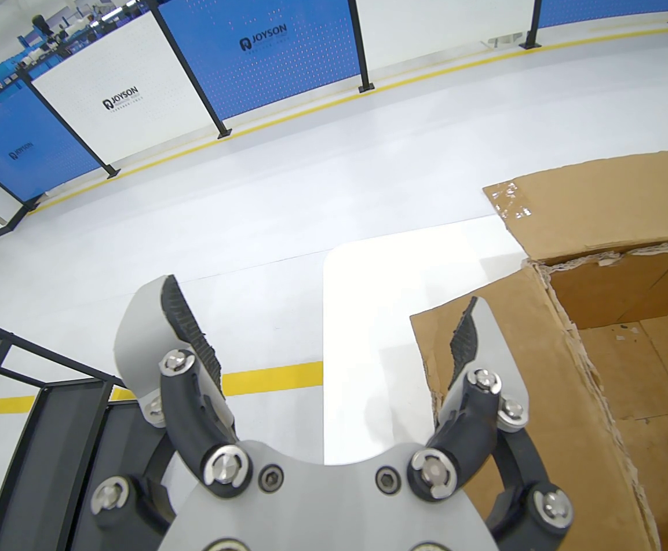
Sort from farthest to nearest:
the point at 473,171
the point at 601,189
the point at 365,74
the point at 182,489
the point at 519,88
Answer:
the point at 365,74
the point at 519,88
the point at 473,171
the point at 182,489
the point at 601,189

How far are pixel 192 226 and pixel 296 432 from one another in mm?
1555

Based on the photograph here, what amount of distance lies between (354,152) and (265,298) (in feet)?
4.08

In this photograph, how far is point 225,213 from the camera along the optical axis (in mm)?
1909

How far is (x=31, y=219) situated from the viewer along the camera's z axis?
111.80 inches

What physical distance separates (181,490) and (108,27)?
3.19 metres

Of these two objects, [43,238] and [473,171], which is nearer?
[473,171]

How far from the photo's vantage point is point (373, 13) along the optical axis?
2.11 metres

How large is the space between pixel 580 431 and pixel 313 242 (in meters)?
1.43

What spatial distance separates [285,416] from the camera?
103.6 centimetres

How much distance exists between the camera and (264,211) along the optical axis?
1810 millimetres

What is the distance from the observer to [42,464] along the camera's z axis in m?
0.76

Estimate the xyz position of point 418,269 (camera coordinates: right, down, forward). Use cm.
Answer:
(13.6, -0.9, 45.5)

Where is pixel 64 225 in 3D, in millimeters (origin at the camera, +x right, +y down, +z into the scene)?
(-2597, -494, 2493)

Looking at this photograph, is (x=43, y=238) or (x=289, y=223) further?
(x=43, y=238)

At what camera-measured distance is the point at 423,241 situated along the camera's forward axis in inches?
19.06

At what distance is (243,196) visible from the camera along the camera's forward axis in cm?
197.5

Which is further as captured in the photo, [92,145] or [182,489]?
[92,145]

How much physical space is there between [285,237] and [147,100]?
213.2 centimetres

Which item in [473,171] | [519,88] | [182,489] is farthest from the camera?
[519,88]

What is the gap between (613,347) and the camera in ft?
1.03

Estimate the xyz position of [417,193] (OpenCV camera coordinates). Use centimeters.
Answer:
(46.6, -45.9, 157.9)

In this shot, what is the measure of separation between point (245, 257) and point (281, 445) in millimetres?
1002
